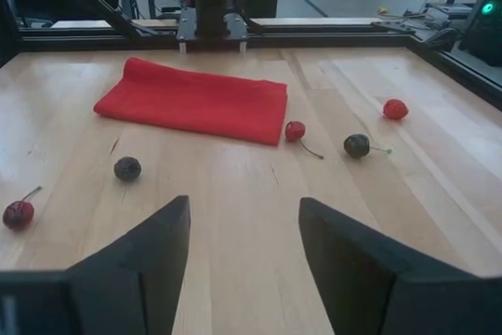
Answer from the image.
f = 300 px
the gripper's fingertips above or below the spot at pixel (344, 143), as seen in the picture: below
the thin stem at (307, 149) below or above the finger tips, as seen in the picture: above
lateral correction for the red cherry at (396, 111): right
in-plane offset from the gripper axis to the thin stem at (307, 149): right by 8.7 cm and down by 4.0 cm
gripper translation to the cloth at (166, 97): left by 7.7 cm, up by 0.5 cm and forward by 30.5 cm
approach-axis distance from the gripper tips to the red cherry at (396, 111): 27.5 cm
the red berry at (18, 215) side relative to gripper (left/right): left
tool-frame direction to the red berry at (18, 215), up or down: down
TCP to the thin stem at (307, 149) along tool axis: 22.1 cm
